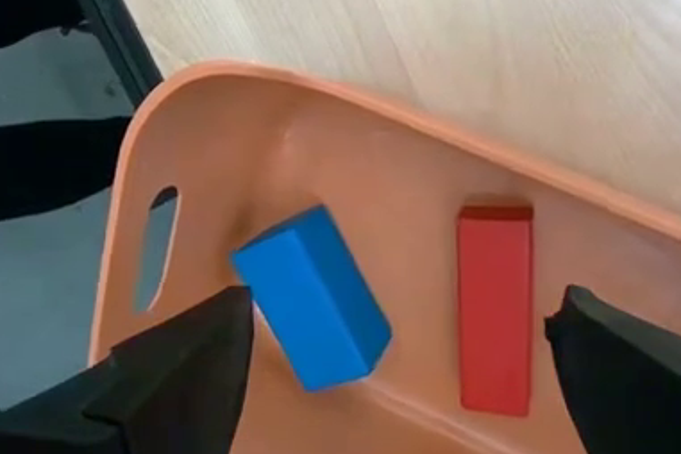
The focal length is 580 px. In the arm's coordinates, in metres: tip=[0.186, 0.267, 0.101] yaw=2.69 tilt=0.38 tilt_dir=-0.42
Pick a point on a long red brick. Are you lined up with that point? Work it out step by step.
Long red brick: at (496, 308)
Spot straight below the gripper: (495, 160)
Gap right in the image ≈ 0.007 m
Gap up in the image ≈ -0.047 m
Image right, in the arm's axes = (cos(yaw), sin(yaw)) = (cos(2.69), sin(2.69)) = (-0.900, 0.436)
Image up, in the arm's axes = (-sin(yaw), cos(yaw)) = (-0.436, -0.900)
Move = gap right × image right + gap up × image up = 0.007 × (-0.900, 0.436) + (-0.047) × (-0.436, -0.900) = (0.014, 0.045) m
Goal = tip + move = (0.186, 0.267) + (0.014, 0.045) = (0.200, 0.312) m
Distance to move = √(0.014² + 0.045²) = 0.047 m
Lined up (within 0.02 m)? 0.047 ≥ 0.02, so no
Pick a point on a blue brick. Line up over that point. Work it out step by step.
Blue brick: at (311, 297)
Spot straight below the gripper: (495, 160)
Gap right in the image ≈ -0.054 m
Gap up in the image ≈ -0.046 m
Image right, in the arm's axes = (cos(yaw), sin(yaw)) = (cos(2.69), sin(2.69)) = (-0.900, 0.436)
Image up, in the arm's axes = (-sin(yaw), cos(yaw)) = (-0.436, -0.900)
Move = gap right × image right + gap up × image up = -0.054 × (-0.900, 0.436) + (-0.046) × (-0.436, -0.900) = (0.069, 0.018) m
Goal = tip + move = (0.186, 0.267) + (0.069, 0.018) = (0.255, 0.285) m
Distance to move = √(0.069² + 0.018²) = 0.071 m
Lined up before moving (within 0.02 m)? 0.071 ≥ 0.02, so no
